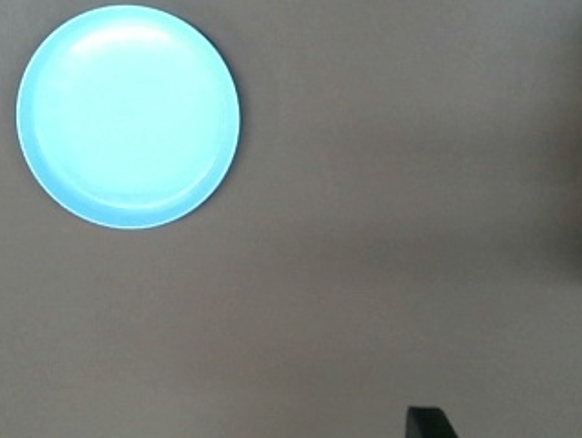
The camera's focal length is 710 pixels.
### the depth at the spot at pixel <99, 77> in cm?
57.9 centimetres

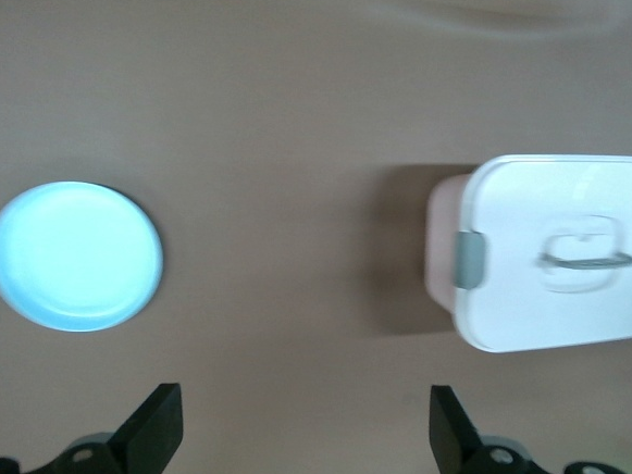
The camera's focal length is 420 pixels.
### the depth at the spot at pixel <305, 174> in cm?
57.7 centimetres

